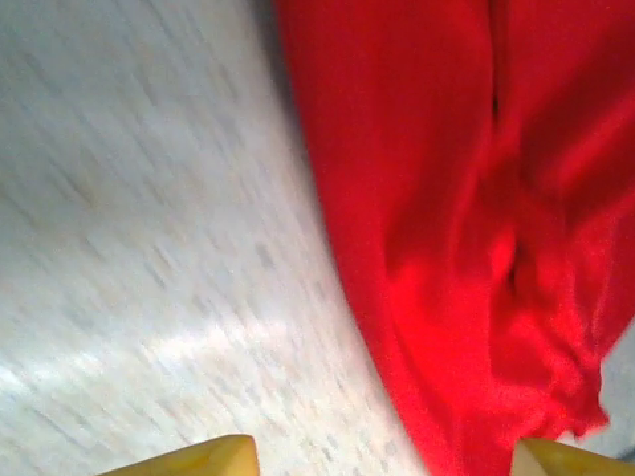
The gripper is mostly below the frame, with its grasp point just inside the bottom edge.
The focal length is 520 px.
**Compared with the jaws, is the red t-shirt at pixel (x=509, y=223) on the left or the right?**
right

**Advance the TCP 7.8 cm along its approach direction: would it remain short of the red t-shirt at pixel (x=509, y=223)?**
Yep

